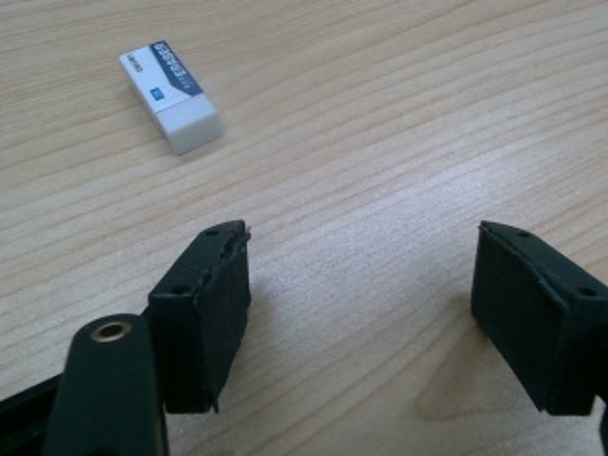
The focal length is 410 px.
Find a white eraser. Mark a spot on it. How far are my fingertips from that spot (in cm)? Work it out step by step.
Where the fingertips would meet: at (356, 255), depth ~ 11.4 cm
White eraser: at (183, 109), depth ~ 12.7 cm
Ahead = object depth - fingertip depth = 12.7 - 11.4 = 1.3 cm
Right of the fingertips ~ -5.2 cm
Down from the fingertips ~ -4.4 cm
Total distance = sqrt(ahead**2 + right**2 + down**2) = sqrt(1.3**2 + (-5.2)**2 + (-4.4)**2) = 6.9 cm
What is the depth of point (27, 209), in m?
0.12
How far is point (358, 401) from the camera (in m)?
0.10
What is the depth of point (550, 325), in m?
0.07
